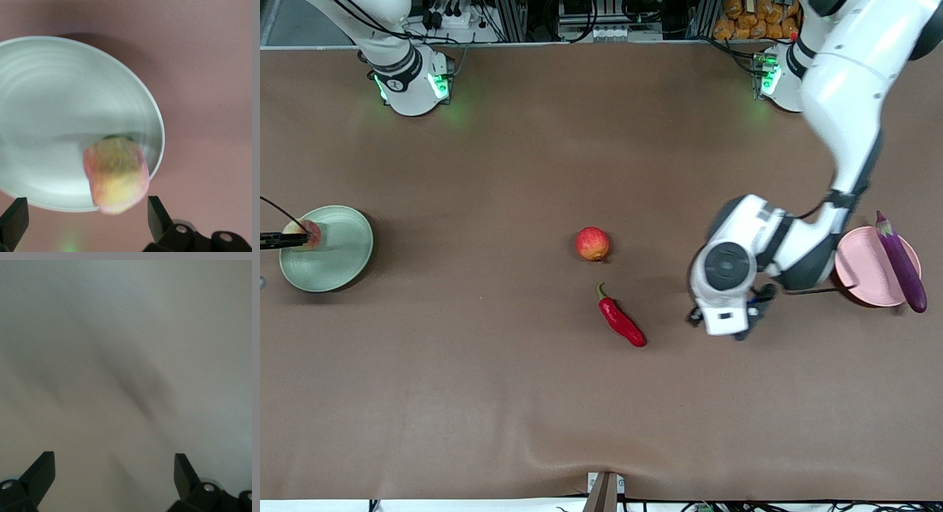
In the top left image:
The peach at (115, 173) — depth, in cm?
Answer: 18.9cm
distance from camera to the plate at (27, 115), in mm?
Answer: 225mm
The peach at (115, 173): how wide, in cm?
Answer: 6.0cm
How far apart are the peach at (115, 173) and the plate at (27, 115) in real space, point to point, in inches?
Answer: 4.6in
